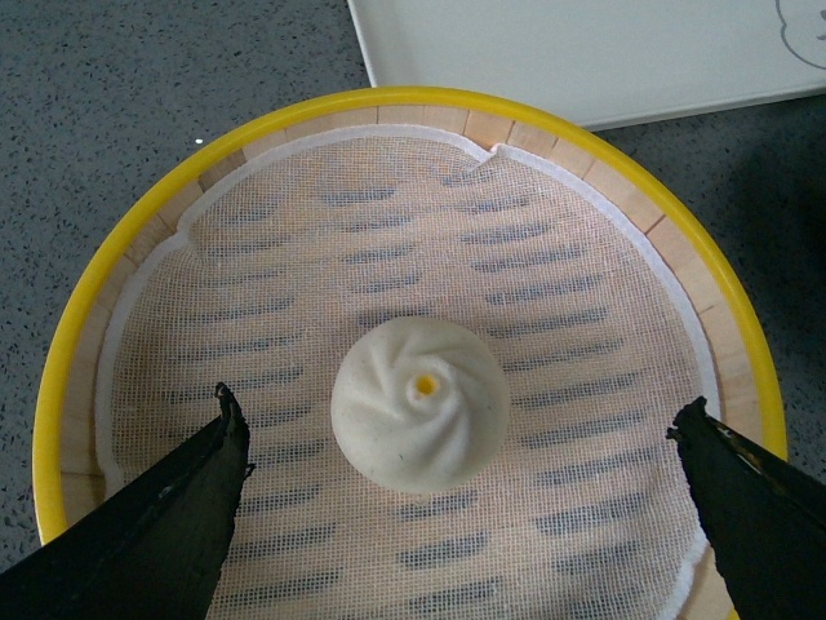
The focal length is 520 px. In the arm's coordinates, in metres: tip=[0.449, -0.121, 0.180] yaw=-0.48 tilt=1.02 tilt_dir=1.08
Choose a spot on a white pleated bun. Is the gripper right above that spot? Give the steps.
White pleated bun: at (420, 404)
Going straight down, the gripper lands at: (434, 478)
Error right in the image: about -0.005 m
Error up in the image: about 0.018 m
Image right, in the arm's axes = (cos(yaw), sin(yaw)) = (cos(-0.48), sin(-0.48)) = (0.887, -0.462)
Image up, in the arm's axes = (-sin(yaw), cos(yaw)) = (0.462, 0.887)
Move = error right * image right + error up * image up = -0.005 * (0.887, -0.462) + 0.018 * (0.462, 0.887) = (0.004, 0.018) m
Target = tip + move = (0.449, -0.121) + (0.004, 0.018) = (0.453, -0.103) m
Distance to move = sqrt(0.004^2 + 0.018^2) = 0.018 m
Lined up (within 0.02 m)? 0.018 < 0.02, so yes
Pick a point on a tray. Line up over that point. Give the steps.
Tray: at (581, 53)
Going straight down, the gripper lands at: (434, 478)
Error right in the image: about 0.086 m
Error up in the image: about 0.236 m
Image right, in the arm's axes = (cos(yaw), sin(yaw)) = (cos(-0.48), sin(-0.48)) = (0.887, -0.462)
Image up, in the arm's axes = (-sin(yaw), cos(yaw)) = (0.462, 0.887)
Move = error right * image right + error up * image up = 0.086 * (0.887, -0.462) + 0.236 * (0.462, 0.887) = (0.185, 0.170) m
Target = tip + move = (0.449, -0.121) + (0.185, 0.170) = (0.634, 0.049) m
Distance to move = sqrt(0.185^2 + 0.170^2) = 0.251 m
Lined up before moving (within 0.02 m)? 0.251 >= 0.02, so no
